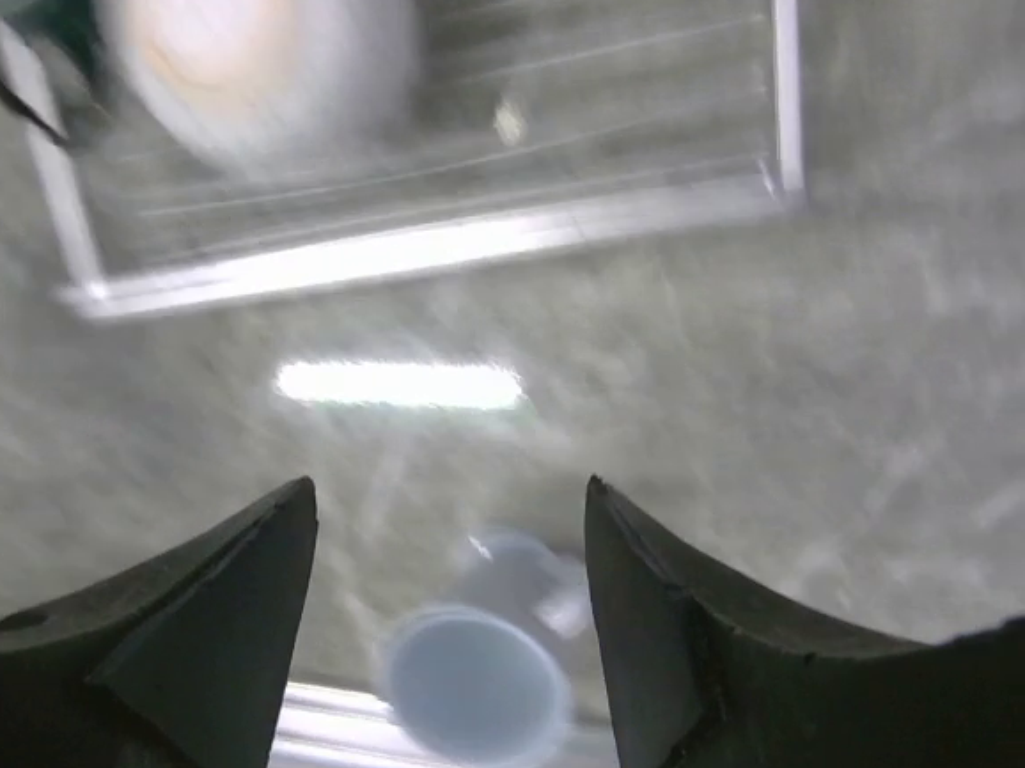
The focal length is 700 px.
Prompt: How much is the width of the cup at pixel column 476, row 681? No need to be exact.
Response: 72 mm

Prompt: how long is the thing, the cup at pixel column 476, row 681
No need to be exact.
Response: 117 mm

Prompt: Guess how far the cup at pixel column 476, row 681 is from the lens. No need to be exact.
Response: 319 mm

